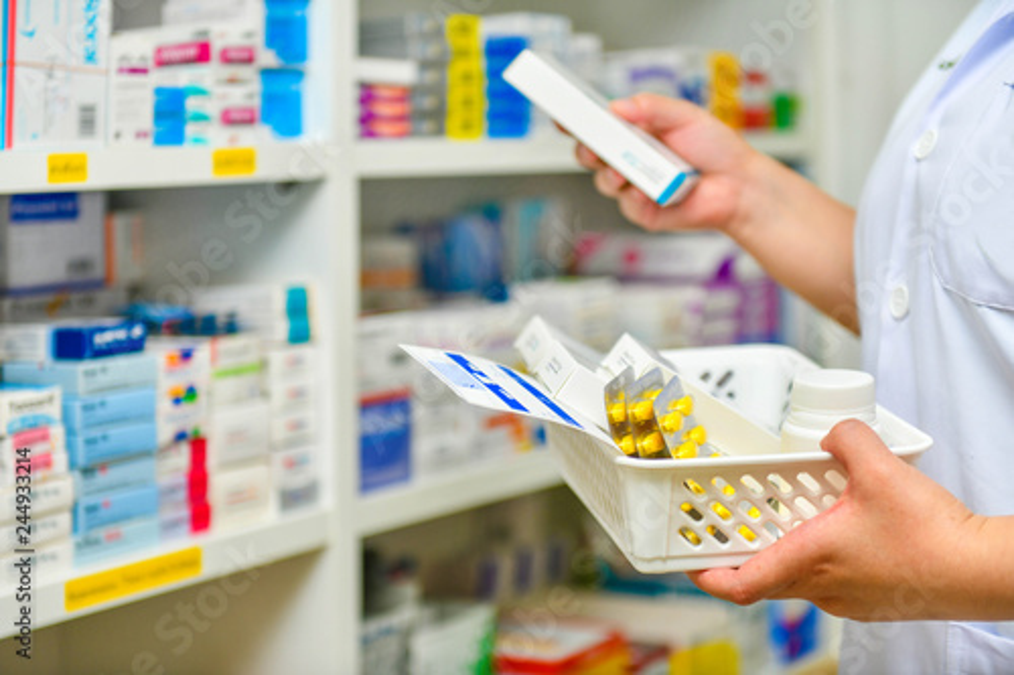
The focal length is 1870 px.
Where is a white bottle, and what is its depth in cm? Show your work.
Position in the image: (826, 406)
Edges: (781, 434), (873, 378)
Size in pixels = √((873 - 781)² + (434 - 378)²) = 108 px
Physical size ≈ 7.0 cm
Distance = focal length · physical size / size in pixels = 1870 · 7.0 / 108 = 121.2 cm
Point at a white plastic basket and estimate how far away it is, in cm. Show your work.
Position in the image: (714, 487)
Edges: (593, 511), (905, 422)
Size in pixels = √((905 - 593)² + (511 - 422)²) = 324 px
Physical size ≈ 20.9 cm
Distance = focal length · physical size / size in pixels = 1870 · 20.9 / 324 = 120.6 cm
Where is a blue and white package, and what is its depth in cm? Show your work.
Position in the image: (384, 440)
Edges: (380, 487), (388, 394)
Size in pixels = √((388 - 380)² + (487 - 394)²) = 93 px
Physical size ≈ 8.7 cm
Distance = focal length · physical size / size in pixels = 1870 · 8.7 / 93 = 174.9 cm
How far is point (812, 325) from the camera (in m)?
2.238
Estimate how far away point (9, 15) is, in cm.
137.5
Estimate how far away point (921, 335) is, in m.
1.324
